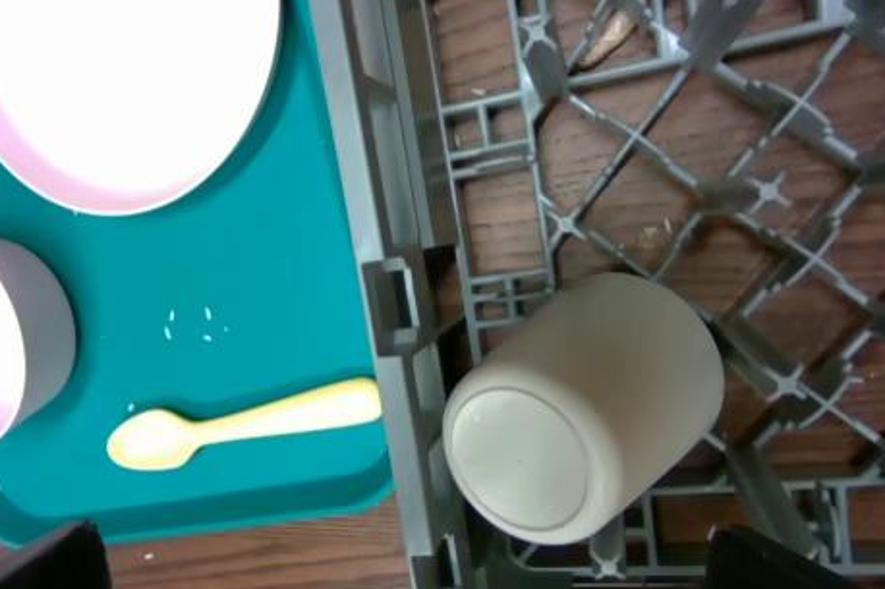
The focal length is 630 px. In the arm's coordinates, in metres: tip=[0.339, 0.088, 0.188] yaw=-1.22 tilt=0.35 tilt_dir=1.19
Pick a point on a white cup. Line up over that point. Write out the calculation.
White cup: at (588, 402)
Going straight down, the gripper lands at: (486, 391)
Offset right in the image: about 0.027 m
Offset up in the image: about 0.001 m
Image right, in the arm's axes = (cos(yaw), sin(yaw)) = (cos(-1.22), sin(-1.22)) = (0.344, -0.939)
Image up, in the arm's axes = (-sin(yaw), cos(yaw)) = (0.939, 0.344)
Move = offset right * image right + offset up * image up = 0.027 * (0.344, -0.939) + 0.001 * (0.939, 0.344) = (0.010, -0.025) m
New position = tip + move = (0.339, 0.088) + (0.010, -0.025) = (0.349, 0.063) m
Length of the move = sqrt(0.010^2 + (-0.025)^2) = 0.027 m
Lined up before the move (within 0.02 m)? 0.027 >= 0.02, so no
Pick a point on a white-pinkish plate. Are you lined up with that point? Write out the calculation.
White-pinkish plate: at (111, 70)
Going straight down, the gripper lands at: (486, 391)
Offset right in the image: about -0.206 m
Offset up in the image: about 0.115 m
Image right, in the arm's axes = (cos(yaw), sin(yaw)) = (cos(-1.22), sin(-1.22)) = (0.344, -0.939)
Image up, in the arm's axes = (-sin(yaw), cos(yaw)) = (0.939, 0.344)
Move = offset right * image right + offset up * image up = -0.206 * (0.344, -0.939) + 0.115 * (0.939, 0.344) = (0.037, 0.233) m
New position = tip + move = (0.339, 0.088) + (0.037, 0.233) = (0.376, 0.321) m
Length of the move = sqrt(0.037^2 + 0.233^2) = 0.236 m
Lined up (within 0.02 m)? 0.236 >= 0.02, so no
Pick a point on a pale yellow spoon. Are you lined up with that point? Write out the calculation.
Pale yellow spoon: at (159, 437)
Going straight down, the gripper lands at: (486, 391)
Offset right in the image: about -0.186 m
Offset up in the image: about -0.071 m
Image right, in the arm's axes = (cos(yaw), sin(yaw)) = (cos(-1.22), sin(-1.22)) = (0.344, -0.939)
Image up, in the arm's axes = (-sin(yaw), cos(yaw)) = (0.939, 0.344)
Move = offset right * image right + offset up * image up = -0.186 * (0.344, -0.939) + (-0.071) * (0.939, 0.344) = (-0.131, 0.150) m
New position = tip + move = (0.339, 0.088) + (-0.131, 0.150) = (0.208, 0.238) m
Length of the move = sqrt((-0.131)^2 + 0.150^2) = 0.199 m
Lined up (within 0.02 m)? 0.199 >= 0.02, so no
